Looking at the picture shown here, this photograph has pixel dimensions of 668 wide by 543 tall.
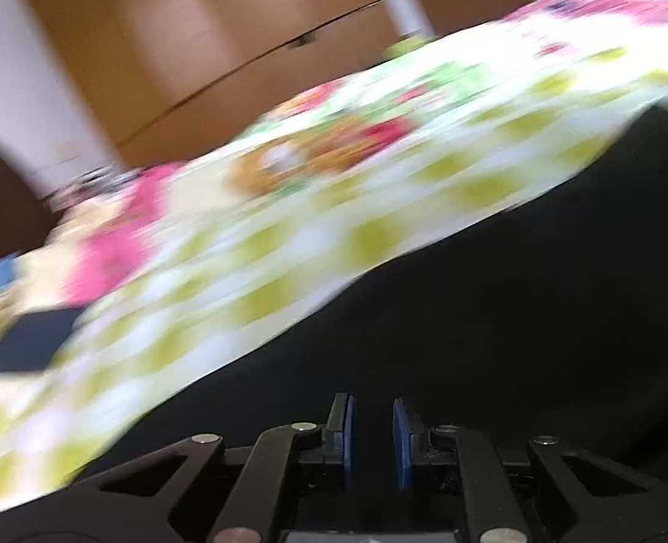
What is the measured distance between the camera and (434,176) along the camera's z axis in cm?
47.6

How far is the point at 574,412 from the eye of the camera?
0.170 meters

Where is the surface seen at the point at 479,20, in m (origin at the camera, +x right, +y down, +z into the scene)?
(0.953, -1.735, 2.643)

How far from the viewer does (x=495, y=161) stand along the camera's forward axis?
0.427 metres

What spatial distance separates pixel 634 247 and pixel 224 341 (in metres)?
0.319

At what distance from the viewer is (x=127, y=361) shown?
0.435 metres

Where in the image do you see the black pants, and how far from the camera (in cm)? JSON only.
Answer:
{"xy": [579, 316], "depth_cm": 20.9}

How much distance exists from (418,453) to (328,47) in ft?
7.801

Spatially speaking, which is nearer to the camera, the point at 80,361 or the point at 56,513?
the point at 56,513

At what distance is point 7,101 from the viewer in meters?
1.455

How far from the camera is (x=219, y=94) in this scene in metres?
2.182

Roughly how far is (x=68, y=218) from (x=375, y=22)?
1.791 m

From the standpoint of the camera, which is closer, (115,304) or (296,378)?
(296,378)

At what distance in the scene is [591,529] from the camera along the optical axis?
5.3 cm

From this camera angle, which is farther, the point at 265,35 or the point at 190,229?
the point at 265,35

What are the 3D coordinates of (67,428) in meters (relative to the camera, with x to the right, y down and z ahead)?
(-0.271, 0.150, 0.378)

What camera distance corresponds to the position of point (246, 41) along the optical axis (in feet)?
6.801

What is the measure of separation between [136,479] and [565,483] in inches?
3.24

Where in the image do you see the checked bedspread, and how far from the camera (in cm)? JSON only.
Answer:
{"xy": [257, 267], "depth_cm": 46.6}
